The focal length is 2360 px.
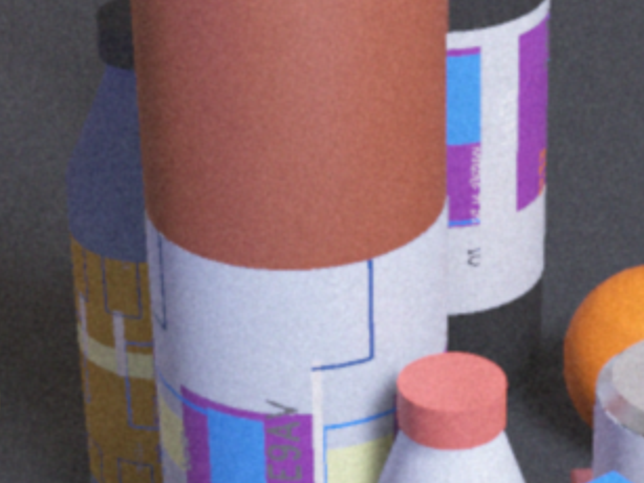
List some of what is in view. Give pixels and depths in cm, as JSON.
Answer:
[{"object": "bottle", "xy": [286, 179], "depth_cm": 63.9}]

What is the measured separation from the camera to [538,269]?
870 millimetres

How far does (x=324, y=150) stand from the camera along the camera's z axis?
2.086 ft

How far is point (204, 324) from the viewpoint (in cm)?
67.2

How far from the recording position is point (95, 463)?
807mm

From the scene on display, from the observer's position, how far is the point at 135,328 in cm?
76.3

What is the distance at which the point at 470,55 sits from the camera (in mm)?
803

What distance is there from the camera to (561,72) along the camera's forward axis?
1.11 metres

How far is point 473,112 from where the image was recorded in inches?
32.04
